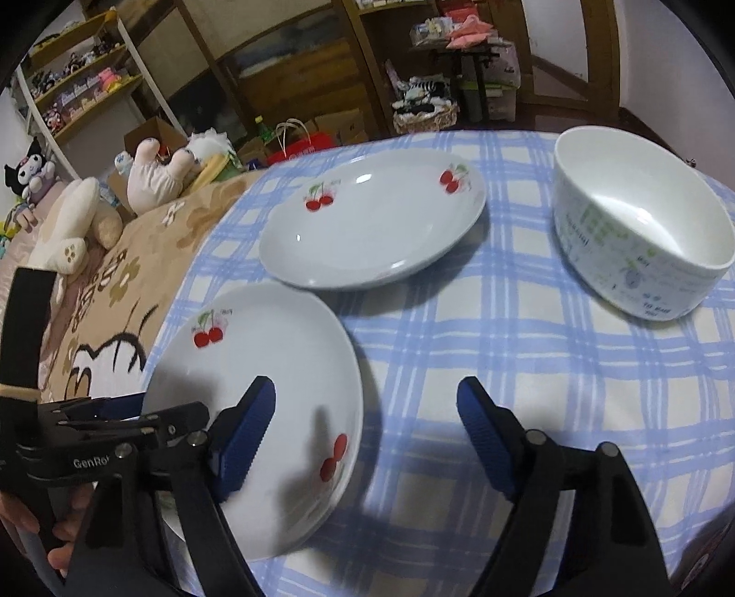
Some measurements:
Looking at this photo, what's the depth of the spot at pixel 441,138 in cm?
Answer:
26.9 cm.
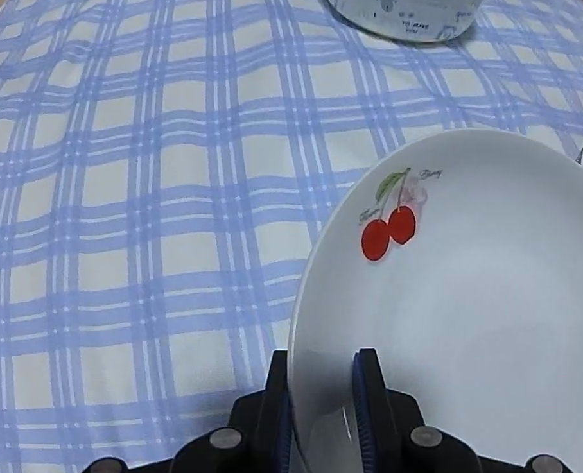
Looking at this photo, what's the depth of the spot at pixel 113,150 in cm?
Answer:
22.5 cm.
